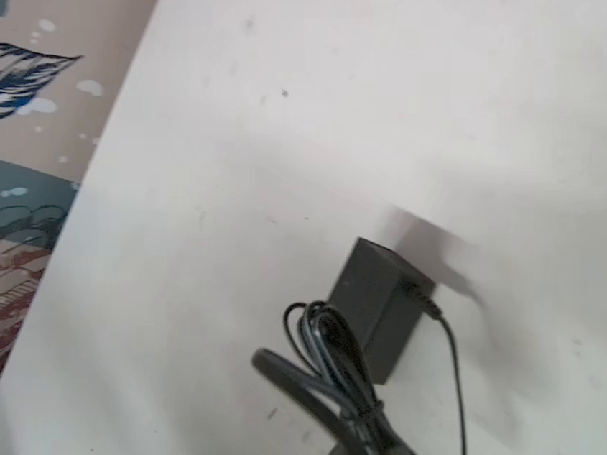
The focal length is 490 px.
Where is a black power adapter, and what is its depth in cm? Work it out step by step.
Position in the image: (381, 292)
Edges: (332, 288), (411, 332)
Apparent size = √((411 − 332)² + (332 − 288)²) = 90 px
Actual size ≈ 4.1 cm
Distance from the camera = focal length × actual size / apparent size = 490 × 4.1 / 90 = 22.3 cm
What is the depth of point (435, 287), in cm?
21.6
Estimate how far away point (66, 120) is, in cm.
59.4
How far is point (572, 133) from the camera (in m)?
0.195
